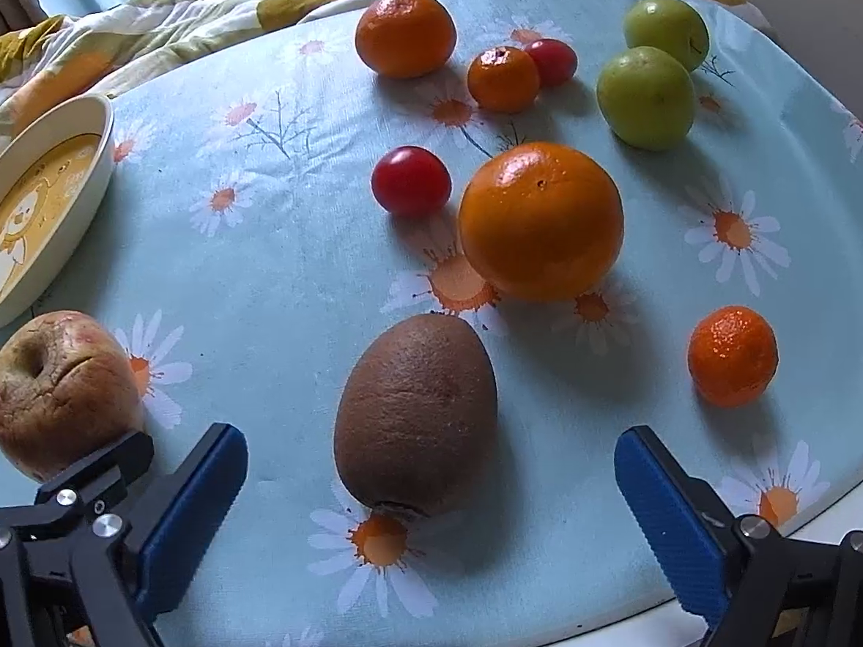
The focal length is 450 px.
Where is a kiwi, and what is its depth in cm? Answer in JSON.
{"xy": [416, 413], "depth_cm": 12.0}
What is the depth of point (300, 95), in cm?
24.5
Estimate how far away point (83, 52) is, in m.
0.57
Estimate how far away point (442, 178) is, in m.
0.18
